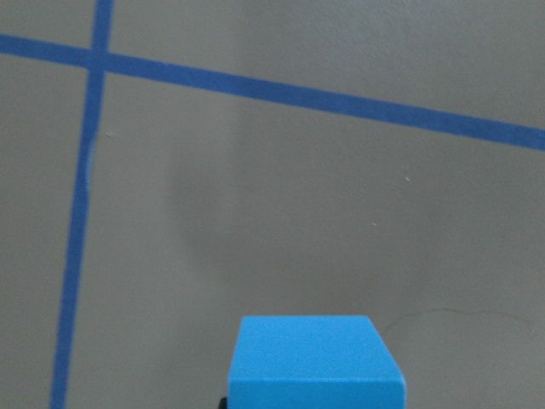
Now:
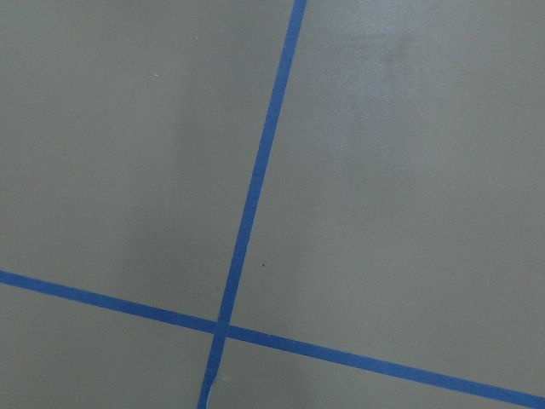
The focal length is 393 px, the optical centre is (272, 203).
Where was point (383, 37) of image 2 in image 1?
out of view
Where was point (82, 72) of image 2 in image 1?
out of view
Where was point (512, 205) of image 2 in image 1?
out of view
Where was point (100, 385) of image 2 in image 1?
out of view
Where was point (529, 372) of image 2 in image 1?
out of view
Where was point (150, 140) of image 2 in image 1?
out of view
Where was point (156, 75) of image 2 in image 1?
out of view
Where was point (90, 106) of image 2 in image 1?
out of view
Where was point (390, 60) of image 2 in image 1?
out of view
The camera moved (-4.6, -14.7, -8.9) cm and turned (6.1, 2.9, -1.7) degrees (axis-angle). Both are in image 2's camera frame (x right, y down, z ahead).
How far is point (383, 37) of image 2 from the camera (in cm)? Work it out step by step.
In image 1: out of view, so can't triangulate
Depth ≈ 32.0 cm
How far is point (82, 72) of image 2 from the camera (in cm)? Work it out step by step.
In image 1: out of view, so can't triangulate
Depth ≈ 32.9 cm
